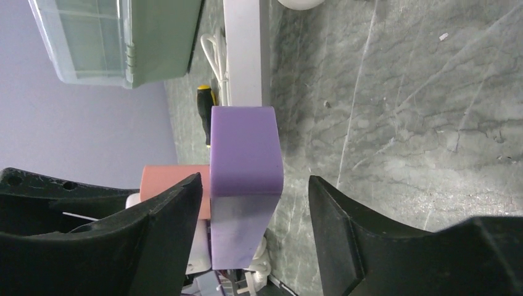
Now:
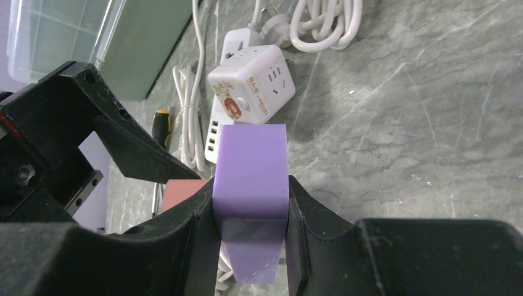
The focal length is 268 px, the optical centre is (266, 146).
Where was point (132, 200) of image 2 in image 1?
hidden
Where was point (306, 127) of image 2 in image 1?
[372, 96]
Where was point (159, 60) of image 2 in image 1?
[189, 28]
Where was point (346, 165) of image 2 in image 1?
[440, 151]
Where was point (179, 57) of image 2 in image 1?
[208, 20]
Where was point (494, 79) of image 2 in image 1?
out of view
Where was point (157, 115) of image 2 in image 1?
[199, 91]
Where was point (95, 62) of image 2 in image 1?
[125, 48]
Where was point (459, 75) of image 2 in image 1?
out of view
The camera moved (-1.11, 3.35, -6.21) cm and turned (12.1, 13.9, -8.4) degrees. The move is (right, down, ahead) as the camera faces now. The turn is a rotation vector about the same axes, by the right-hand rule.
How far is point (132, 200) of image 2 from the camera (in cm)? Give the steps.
Same point in image 1: hidden, so can't triangulate
Depth ≈ 59.1 cm
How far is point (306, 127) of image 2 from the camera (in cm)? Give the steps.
Same point in image 1: (372, 96)
Lens distortion: small
Corrected for the turn = (372, 96) rotated by (-12.1, -13.9, 8.4) degrees = (303, 165)
Shift in y = 165 - 127 = 38 px
Pixels from centre = 165 - 146 = 19 px
Depth = (focal length × move down - pixels from centre × move ahead) / shift = (268 × 3.35 - 19 × (-6.21)) / 38 = (897.8 - (-117.99)) / 38 = 1015.79 / 38 = 26.7 cm
